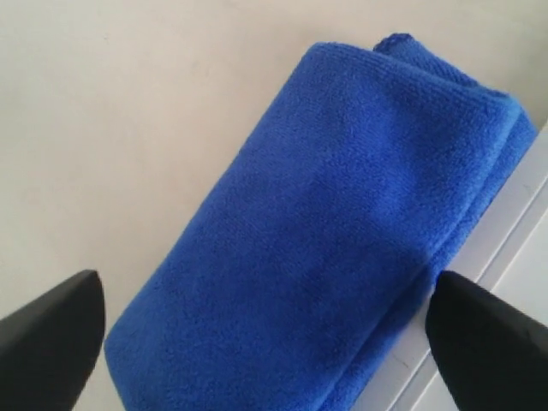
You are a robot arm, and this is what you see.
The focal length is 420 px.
How far is the cloth @ <284, 293> from the fingertips, broken down into sideways, up-down and forward-back? Answer in centimeters.
=> right by 0.4 centimetres, then up by 0.0 centimetres, then forward by 0.3 centimetres
